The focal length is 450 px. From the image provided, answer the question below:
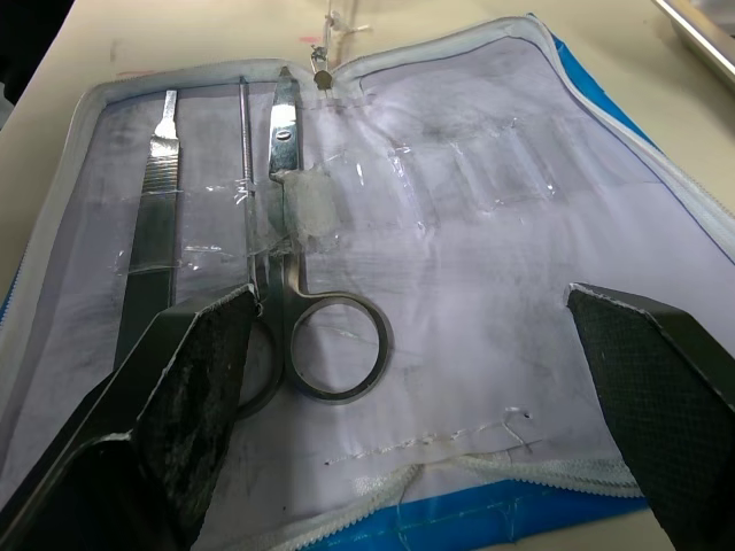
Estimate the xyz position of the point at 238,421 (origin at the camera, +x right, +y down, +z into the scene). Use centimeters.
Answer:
(-2.6, 3.0, 8.9)

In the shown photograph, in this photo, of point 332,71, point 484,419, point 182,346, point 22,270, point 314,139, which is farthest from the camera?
point 332,71

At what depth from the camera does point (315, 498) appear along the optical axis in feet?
0.268

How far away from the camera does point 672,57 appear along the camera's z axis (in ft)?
0.576

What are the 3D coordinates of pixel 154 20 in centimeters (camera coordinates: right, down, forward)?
(-10.8, -12.7, 22.4)

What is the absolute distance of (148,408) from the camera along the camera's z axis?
0.057 meters

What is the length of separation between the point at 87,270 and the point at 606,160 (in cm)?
14.3

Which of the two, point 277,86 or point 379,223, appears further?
point 277,86

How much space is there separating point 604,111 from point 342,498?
0.134 metres

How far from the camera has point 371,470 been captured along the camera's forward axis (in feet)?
0.277

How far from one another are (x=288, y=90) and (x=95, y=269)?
8.7 cm

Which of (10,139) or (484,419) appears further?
(10,139)

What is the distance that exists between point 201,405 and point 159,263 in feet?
0.178

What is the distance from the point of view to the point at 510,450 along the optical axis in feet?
0.283

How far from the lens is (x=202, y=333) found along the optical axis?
7.4 cm

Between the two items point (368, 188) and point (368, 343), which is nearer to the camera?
point (368, 343)

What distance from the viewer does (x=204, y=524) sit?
7.7 cm

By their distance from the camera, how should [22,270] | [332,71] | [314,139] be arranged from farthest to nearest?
[332,71]
[314,139]
[22,270]

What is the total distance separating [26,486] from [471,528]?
0.217ft

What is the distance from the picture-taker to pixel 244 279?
109mm

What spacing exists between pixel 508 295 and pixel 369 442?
1.83 inches

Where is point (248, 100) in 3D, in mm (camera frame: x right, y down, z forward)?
(-42, -59, 155)

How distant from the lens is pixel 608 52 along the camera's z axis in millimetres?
177
